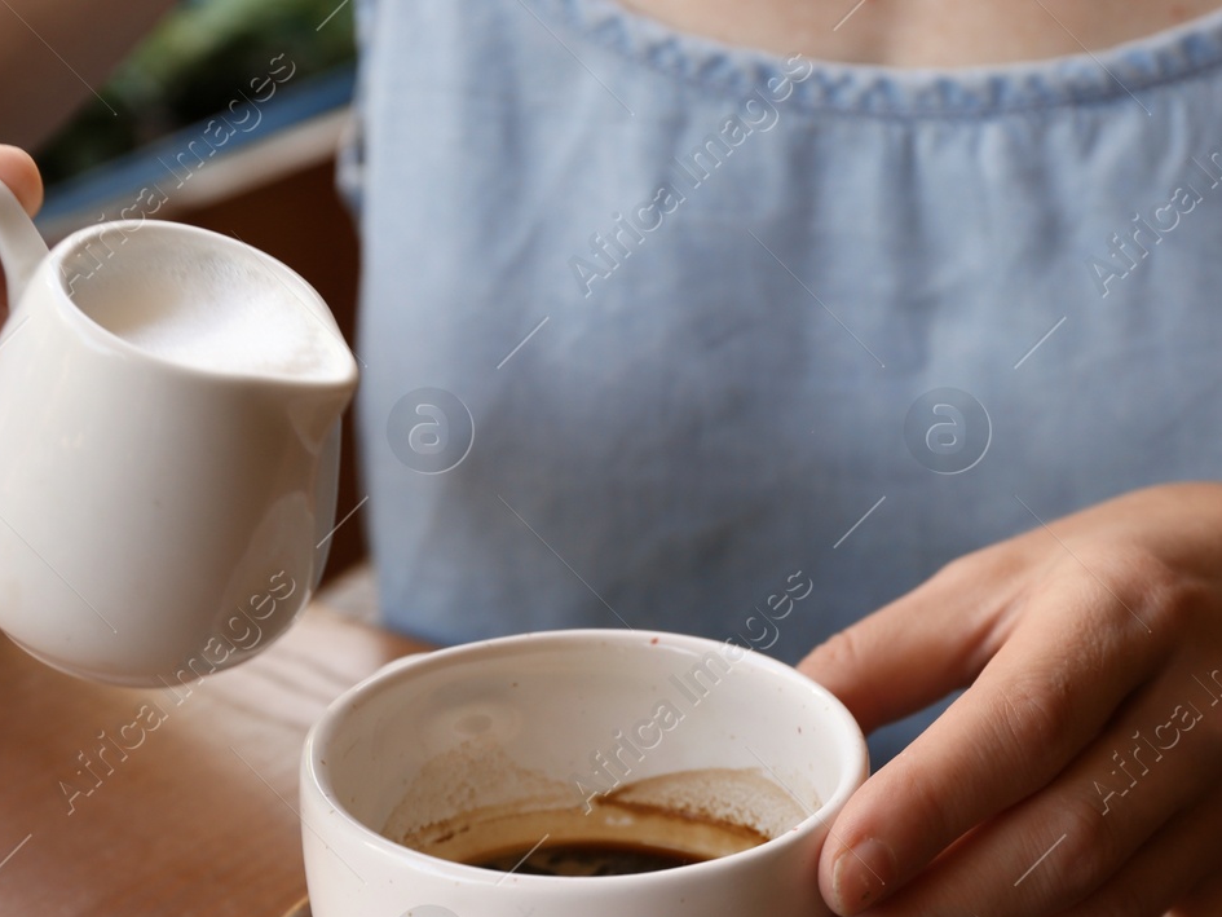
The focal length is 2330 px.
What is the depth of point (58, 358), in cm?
37.7
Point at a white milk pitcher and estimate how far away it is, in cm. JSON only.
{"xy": [140, 444], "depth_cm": 37.4}
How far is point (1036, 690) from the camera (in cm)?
40.9
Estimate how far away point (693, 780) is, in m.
0.461
